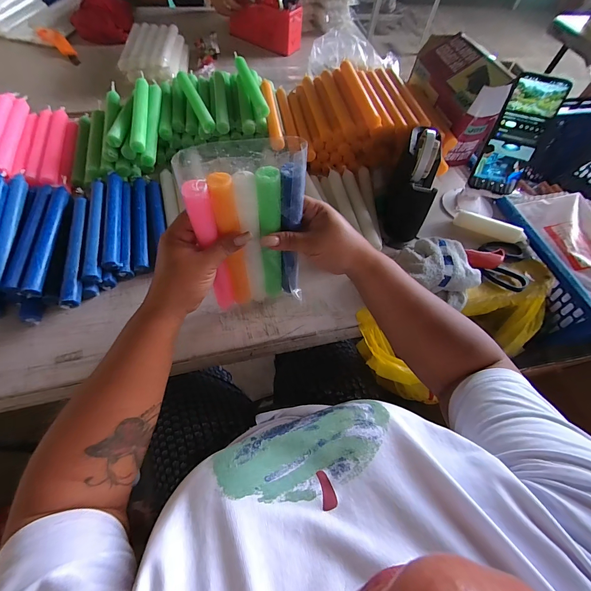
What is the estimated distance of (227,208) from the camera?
0.297m

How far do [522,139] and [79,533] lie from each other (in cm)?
71.1

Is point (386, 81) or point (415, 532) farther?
point (386, 81)

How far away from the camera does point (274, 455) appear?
0.861ft

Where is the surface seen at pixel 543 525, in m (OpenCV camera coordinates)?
(0.143, 0.132, 0.176)

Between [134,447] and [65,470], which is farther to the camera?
[134,447]

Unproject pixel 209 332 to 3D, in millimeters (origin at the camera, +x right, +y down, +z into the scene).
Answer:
(-120, 51, 428)

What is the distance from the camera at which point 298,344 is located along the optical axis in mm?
452

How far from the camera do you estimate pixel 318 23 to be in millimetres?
946

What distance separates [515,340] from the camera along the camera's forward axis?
54.1 centimetres

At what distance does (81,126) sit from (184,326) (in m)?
0.489

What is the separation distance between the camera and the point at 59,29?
0.837 meters

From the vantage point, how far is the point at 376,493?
0.217 meters

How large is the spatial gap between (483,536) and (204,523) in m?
0.178

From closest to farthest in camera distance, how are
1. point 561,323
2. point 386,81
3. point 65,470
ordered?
point 65,470 < point 561,323 < point 386,81

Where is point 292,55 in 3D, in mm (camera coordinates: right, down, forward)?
(-10, -689, 880)

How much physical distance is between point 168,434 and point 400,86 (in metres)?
0.789

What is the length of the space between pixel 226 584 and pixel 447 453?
177 millimetres

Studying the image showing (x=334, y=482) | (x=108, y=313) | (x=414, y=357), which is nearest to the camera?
(x=334, y=482)

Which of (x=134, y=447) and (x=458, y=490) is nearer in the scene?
(x=458, y=490)

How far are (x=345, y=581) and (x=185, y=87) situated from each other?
30.23 inches

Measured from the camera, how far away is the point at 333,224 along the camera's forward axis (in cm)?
32.7

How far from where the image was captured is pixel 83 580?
20.1cm
